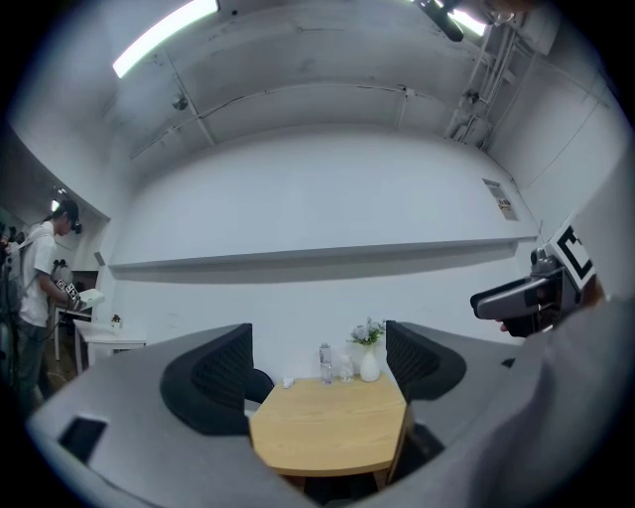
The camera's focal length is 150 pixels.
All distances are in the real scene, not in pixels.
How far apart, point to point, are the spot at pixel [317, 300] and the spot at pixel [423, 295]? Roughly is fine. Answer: 696 millimeters.
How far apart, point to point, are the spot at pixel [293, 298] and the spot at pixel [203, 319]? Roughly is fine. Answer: 698 millimeters.
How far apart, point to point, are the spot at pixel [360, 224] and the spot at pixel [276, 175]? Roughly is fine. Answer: 789 millimeters.
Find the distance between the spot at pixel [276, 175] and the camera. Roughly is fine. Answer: 1113 millimeters.
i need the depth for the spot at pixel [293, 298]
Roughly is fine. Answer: 909 millimeters.
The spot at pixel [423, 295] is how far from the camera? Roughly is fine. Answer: 855 millimeters.
